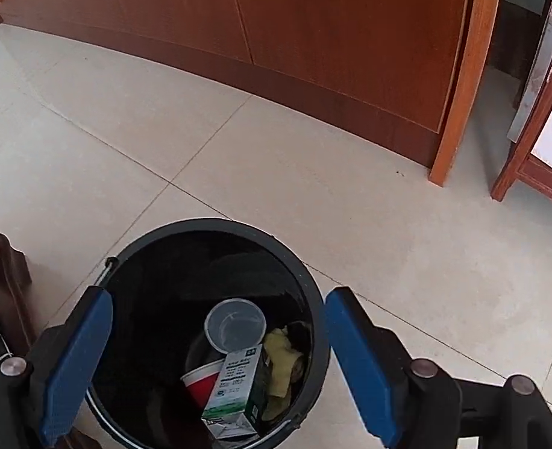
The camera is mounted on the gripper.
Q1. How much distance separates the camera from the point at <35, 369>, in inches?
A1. Roughly 2.7 in

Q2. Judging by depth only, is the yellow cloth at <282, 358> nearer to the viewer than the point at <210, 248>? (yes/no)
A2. No

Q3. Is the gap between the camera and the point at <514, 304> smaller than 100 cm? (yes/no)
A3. Yes

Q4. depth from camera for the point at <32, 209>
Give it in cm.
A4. Roughly 73.3 cm

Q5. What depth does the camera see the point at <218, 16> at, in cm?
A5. Roughly 61.9 cm

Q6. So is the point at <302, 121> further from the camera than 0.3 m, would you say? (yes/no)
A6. Yes

